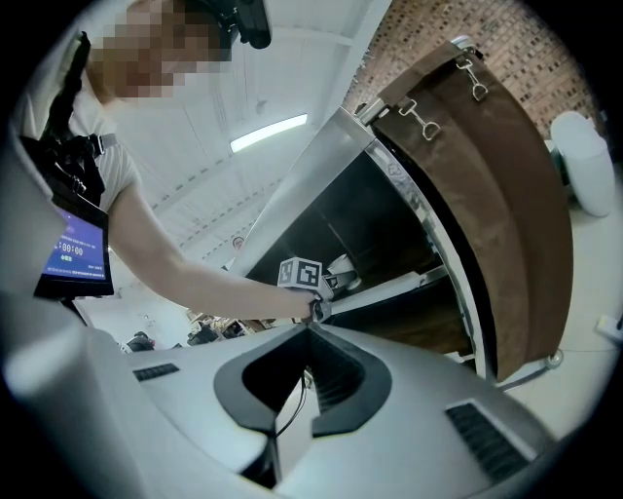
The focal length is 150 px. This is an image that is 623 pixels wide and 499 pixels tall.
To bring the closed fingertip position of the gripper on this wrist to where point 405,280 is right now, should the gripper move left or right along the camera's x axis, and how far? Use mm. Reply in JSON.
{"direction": "right", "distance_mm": 190}

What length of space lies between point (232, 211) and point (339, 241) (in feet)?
10.995

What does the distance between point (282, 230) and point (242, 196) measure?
3302 mm

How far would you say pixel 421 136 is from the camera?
153mm

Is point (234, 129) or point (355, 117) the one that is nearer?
point (355, 117)

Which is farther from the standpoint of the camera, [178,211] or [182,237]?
[182,237]

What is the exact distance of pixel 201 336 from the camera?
2.456m

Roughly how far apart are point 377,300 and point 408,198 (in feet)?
0.718

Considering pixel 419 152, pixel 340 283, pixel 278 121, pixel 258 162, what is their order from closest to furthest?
pixel 419 152 < pixel 340 283 < pixel 278 121 < pixel 258 162

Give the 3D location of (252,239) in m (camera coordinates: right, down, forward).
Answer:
(-0.167, -0.026, 0.401)

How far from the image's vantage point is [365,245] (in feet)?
2.218

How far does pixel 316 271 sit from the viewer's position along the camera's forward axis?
1.072 feet

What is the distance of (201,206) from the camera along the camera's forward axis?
2357mm

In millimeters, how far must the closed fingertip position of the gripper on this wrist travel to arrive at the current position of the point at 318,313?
244

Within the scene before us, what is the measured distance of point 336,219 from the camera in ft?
2.338

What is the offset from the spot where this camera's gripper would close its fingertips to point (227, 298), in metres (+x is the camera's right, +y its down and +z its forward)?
(-0.149, 0.041, 0.138)

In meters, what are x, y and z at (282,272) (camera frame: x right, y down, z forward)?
(-0.067, 0.057, 0.341)

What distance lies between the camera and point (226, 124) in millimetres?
1389

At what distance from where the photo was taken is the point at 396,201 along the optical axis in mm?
538

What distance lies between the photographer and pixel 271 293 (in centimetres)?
28.9

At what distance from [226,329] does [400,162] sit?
424.6 cm

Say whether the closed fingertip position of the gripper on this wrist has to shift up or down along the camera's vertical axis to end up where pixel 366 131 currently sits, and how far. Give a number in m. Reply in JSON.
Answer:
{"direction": "up", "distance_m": 0.223}

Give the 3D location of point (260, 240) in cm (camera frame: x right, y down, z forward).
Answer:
(-13.7, -2.2, 38.3)

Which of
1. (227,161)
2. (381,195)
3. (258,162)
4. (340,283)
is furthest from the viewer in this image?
(258,162)

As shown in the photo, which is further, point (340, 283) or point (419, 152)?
point (340, 283)

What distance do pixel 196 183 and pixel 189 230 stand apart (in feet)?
4.358

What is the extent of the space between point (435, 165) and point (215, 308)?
437mm
